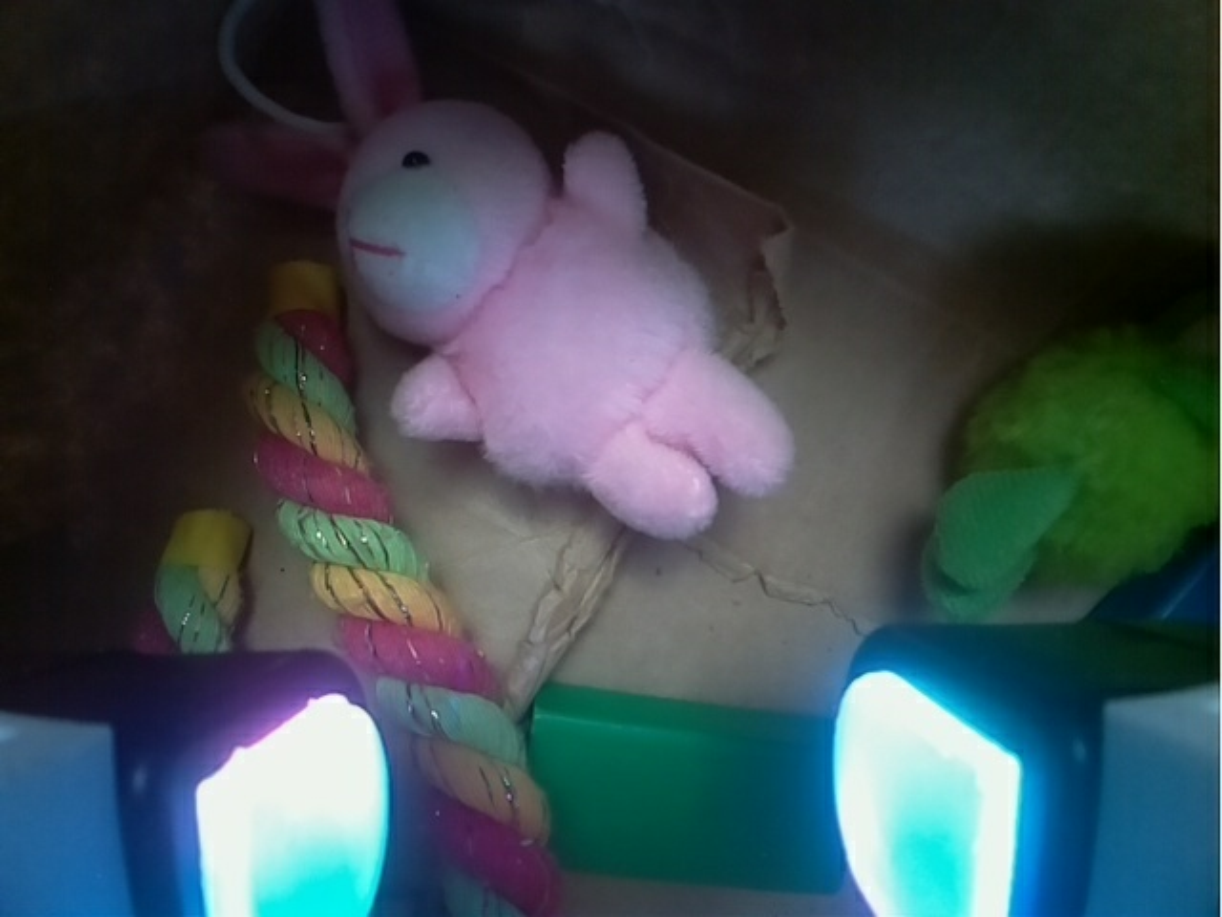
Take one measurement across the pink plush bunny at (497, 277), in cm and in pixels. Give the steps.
True span: about 4.4 cm
Edge pixels: (409, 339), (638, 180)
Span in pixels = sqrt((638 - 409)^2 + (339 - 180)^2) = 279 px
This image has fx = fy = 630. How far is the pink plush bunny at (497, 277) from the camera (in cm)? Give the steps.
Distance from the camera = focal length * true span / span in pixels = 630 * 4.4 / 279 = 9.9 cm
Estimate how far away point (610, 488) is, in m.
0.097
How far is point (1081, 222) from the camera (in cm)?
10.8
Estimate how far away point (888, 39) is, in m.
0.098
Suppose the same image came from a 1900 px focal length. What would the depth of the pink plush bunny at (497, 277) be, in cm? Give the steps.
Distance from the camera = focal length * true span / span in pixels = 1900 * 4.4 / 279 = 30.0 cm
